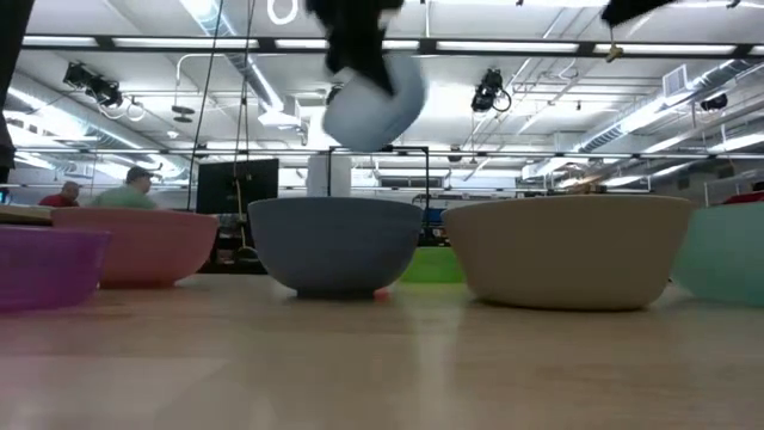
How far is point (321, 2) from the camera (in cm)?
43.3
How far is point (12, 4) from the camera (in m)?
0.40
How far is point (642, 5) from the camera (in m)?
0.43
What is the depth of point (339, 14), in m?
0.38
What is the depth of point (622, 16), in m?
0.44
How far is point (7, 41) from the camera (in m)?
0.40
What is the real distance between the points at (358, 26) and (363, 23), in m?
0.007
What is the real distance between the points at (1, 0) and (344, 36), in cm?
34.0
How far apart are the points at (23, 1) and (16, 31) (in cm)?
3.3
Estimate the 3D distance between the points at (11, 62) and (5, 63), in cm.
0.7
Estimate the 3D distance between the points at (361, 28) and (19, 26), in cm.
35.9
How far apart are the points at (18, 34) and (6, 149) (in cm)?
12.3
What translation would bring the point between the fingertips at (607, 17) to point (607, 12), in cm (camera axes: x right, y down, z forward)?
-0.7, 0.1, -1.3
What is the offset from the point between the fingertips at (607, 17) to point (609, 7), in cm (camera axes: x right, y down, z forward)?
-0.7, -0.2, -1.6
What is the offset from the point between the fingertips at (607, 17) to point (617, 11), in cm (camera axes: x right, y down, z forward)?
-0.1, 0.5, -2.2
